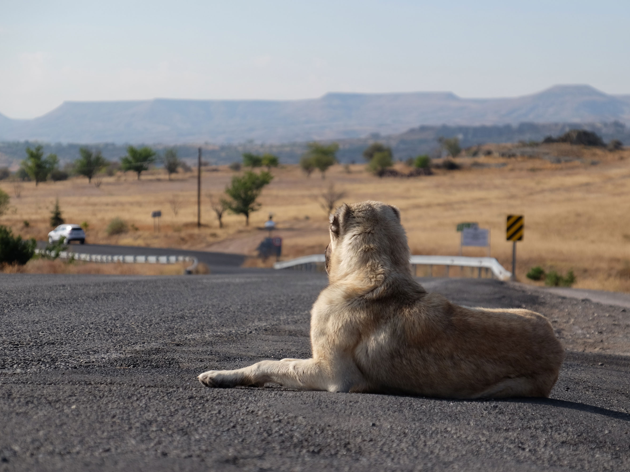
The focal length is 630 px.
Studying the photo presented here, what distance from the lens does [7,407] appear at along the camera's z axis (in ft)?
12.3

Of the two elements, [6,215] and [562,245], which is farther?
[6,215]

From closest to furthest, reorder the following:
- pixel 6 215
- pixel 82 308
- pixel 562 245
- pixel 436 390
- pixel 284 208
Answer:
pixel 436 390 < pixel 82 308 < pixel 562 245 < pixel 6 215 < pixel 284 208

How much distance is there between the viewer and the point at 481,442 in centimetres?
370

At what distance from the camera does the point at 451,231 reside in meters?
50.2

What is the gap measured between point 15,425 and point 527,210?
214 feet

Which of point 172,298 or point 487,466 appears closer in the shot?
point 487,466

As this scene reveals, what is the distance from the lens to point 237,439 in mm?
3494

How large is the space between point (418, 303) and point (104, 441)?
94.6 inches

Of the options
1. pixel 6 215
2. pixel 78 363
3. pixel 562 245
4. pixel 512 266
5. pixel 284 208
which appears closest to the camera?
pixel 78 363

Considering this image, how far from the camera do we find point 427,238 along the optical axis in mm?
45420

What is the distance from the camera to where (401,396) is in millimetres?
4619

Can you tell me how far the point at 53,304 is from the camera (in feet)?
31.7

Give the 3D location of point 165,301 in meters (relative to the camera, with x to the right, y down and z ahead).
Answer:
(-2.69, 1.19, 11.24)

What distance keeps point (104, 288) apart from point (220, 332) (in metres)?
4.90

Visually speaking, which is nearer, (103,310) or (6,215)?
(103,310)

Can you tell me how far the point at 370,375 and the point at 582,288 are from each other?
17.4 m

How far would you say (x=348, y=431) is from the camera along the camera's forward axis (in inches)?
147

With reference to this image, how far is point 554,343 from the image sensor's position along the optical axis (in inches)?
188

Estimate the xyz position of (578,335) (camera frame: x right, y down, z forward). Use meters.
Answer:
(4.65, 1.75, 11.16)

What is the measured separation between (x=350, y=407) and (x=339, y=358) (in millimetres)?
523

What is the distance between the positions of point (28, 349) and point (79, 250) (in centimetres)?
4004

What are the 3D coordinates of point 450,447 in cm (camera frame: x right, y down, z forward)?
(77, 121, 359)
